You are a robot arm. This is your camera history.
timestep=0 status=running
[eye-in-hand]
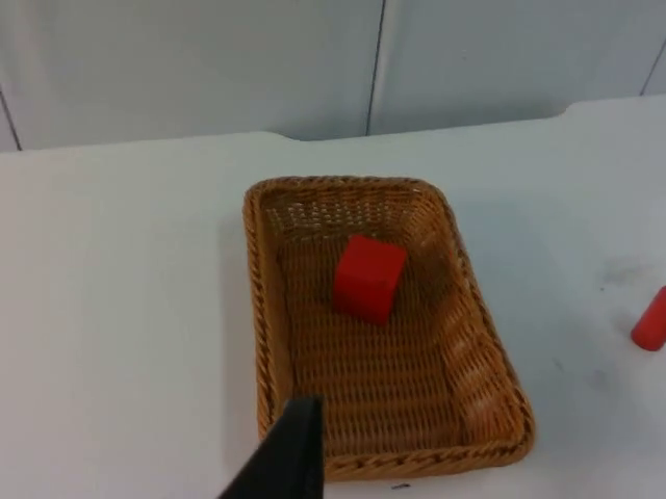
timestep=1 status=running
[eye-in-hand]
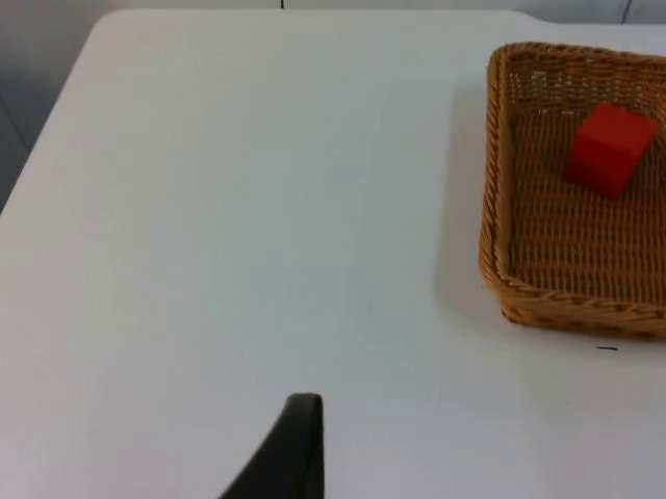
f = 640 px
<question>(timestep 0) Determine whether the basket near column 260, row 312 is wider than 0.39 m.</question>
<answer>No</answer>
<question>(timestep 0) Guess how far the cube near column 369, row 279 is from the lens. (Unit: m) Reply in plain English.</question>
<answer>Somewhere near 0.503 m.</answer>
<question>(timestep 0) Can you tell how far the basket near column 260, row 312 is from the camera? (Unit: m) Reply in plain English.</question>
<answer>Its depth is about 0.474 m.</answer>
